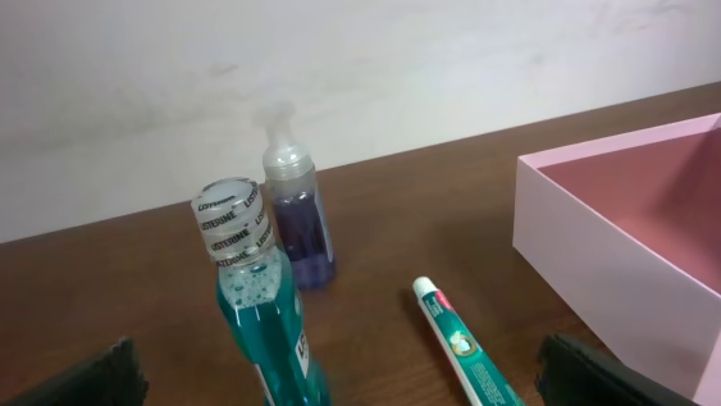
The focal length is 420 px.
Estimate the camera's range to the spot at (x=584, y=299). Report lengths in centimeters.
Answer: 30.2
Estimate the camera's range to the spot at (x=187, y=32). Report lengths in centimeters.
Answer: 51.2
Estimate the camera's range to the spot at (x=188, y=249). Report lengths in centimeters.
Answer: 48.1
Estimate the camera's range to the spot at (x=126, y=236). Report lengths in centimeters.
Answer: 53.5
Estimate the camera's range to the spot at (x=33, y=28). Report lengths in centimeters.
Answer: 47.4
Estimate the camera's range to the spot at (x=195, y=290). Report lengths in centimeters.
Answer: 41.0
